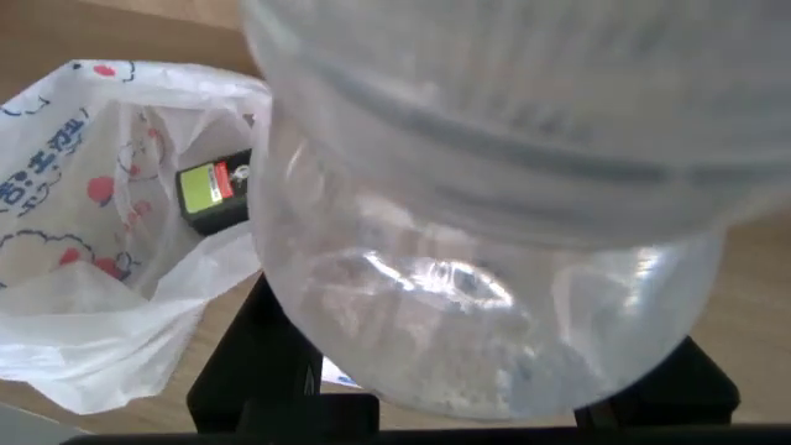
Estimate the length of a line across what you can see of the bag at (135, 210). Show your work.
True size ≈ 27.5 cm
Edge pixels: (135, 62), (135, 397)
Apparent size = 397 − 62 = 335 px
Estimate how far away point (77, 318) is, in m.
0.270
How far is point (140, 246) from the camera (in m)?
0.396
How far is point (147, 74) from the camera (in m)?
0.346
